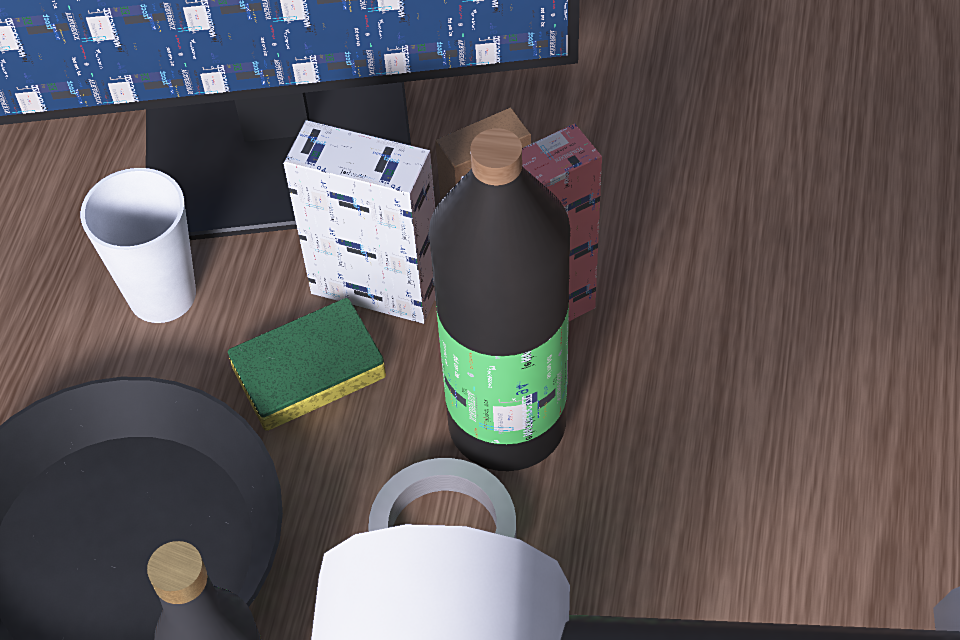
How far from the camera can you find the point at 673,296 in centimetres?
125.1

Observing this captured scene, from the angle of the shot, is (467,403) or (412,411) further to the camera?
(412,411)

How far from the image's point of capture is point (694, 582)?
1.12 meters

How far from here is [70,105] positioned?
1.27 metres

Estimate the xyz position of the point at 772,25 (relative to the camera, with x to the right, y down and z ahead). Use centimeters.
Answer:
(25.6, -25.7, 140.7)

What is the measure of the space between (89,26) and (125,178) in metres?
0.12

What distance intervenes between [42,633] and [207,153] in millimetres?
427

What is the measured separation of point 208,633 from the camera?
92.3 cm

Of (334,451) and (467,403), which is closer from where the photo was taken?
(467,403)

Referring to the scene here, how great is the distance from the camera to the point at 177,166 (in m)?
1.33

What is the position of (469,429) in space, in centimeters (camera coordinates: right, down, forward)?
(-0.7, 7.7, 113.6)

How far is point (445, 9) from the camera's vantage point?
122.6cm

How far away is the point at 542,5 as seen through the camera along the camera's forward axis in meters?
1.23

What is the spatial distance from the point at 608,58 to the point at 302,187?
1.200ft

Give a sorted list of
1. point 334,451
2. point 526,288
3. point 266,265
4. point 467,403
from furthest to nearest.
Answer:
point 266,265, point 334,451, point 467,403, point 526,288

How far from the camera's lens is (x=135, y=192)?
1.21 m

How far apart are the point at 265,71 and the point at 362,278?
0.18 meters
